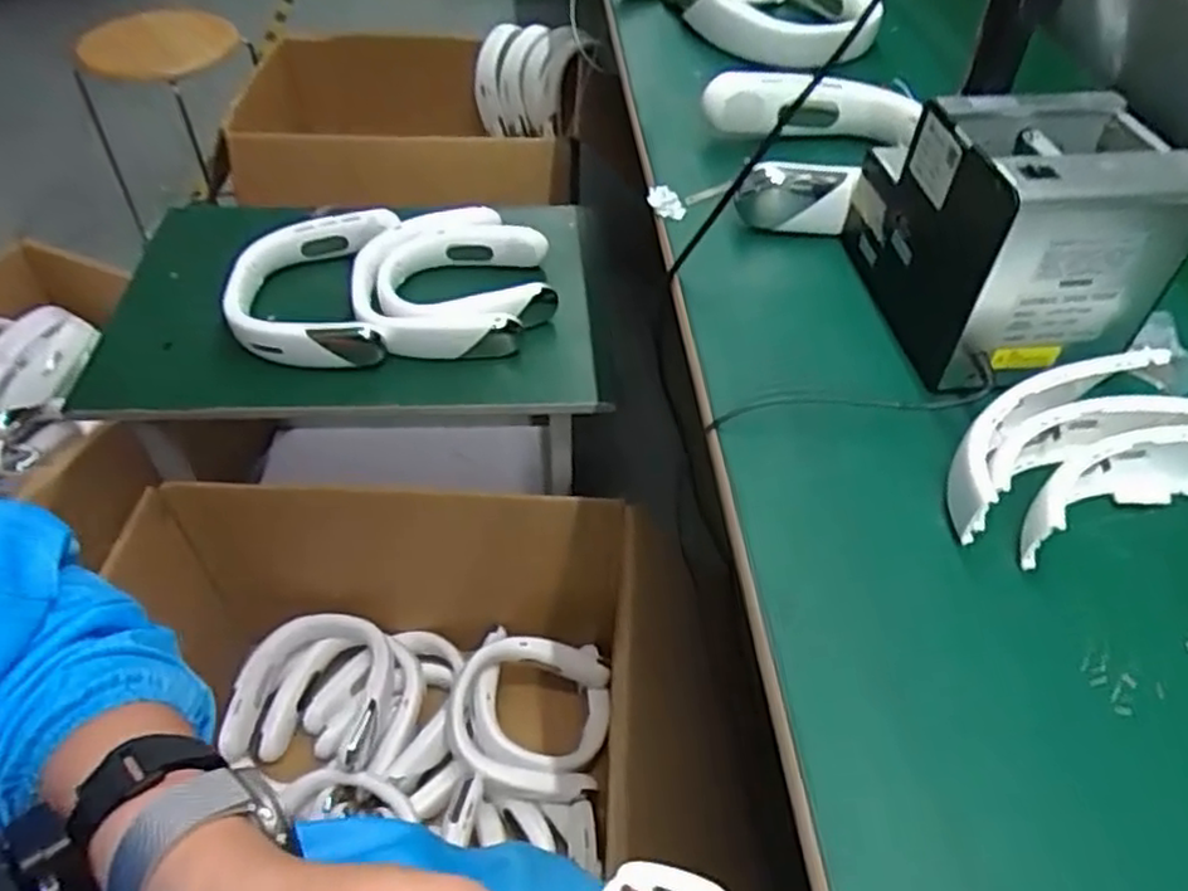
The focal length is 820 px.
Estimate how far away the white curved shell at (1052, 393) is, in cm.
49.1
